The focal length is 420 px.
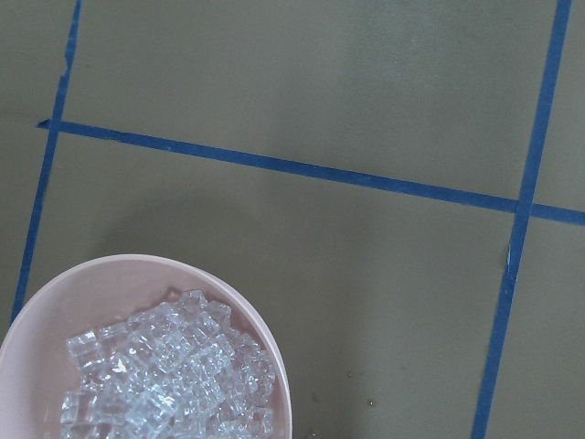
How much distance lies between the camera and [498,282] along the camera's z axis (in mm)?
321

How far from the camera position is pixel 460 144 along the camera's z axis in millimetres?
329

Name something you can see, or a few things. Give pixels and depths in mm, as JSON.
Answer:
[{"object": "ice", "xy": [174, 375], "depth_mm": 300}]

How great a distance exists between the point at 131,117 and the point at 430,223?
0.271m

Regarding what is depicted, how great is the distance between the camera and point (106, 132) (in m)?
0.376

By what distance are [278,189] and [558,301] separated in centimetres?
23.0

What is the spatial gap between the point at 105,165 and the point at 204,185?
0.094m

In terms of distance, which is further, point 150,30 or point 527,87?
point 150,30

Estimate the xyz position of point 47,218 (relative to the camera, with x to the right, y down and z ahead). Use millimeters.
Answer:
(-223, 0, 382)

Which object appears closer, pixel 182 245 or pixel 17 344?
pixel 17 344

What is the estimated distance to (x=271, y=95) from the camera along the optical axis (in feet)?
1.160

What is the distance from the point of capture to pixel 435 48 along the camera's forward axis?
13.16 inches

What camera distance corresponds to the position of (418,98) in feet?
1.100

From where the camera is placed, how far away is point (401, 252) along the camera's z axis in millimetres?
333

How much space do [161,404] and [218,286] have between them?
3.90 inches

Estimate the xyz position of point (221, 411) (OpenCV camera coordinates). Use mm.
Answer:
(-51, 138, 302)

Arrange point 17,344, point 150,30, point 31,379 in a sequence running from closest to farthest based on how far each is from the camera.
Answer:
point 17,344 → point 31,379 → point 150,30

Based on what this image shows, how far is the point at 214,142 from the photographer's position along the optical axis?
1.181 ft
